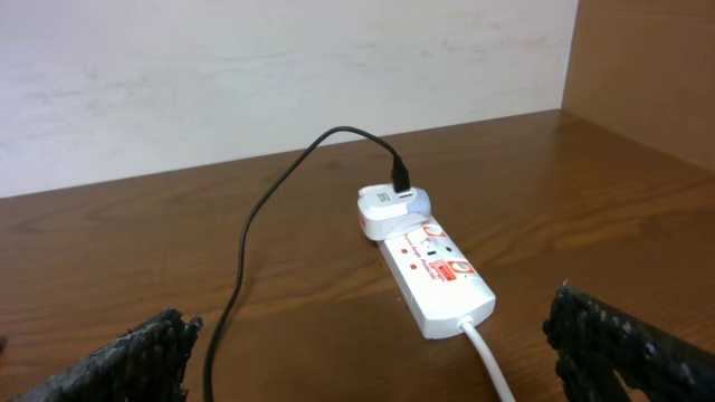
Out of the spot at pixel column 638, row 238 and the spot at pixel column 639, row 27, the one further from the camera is the spot at pixel column 639, row 27.
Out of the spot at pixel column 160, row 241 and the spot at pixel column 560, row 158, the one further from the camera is the spot at pixel column 560, row 158.
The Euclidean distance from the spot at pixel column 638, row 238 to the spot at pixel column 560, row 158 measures 20cm.
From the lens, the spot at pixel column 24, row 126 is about 51cm away.
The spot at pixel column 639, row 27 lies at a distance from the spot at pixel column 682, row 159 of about 19cm.
